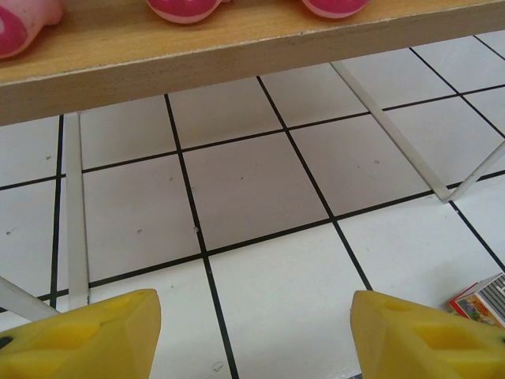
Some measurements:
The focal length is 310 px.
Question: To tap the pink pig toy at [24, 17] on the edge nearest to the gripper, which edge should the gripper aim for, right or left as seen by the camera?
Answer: Right.

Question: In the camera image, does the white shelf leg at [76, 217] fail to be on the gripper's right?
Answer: Yes.

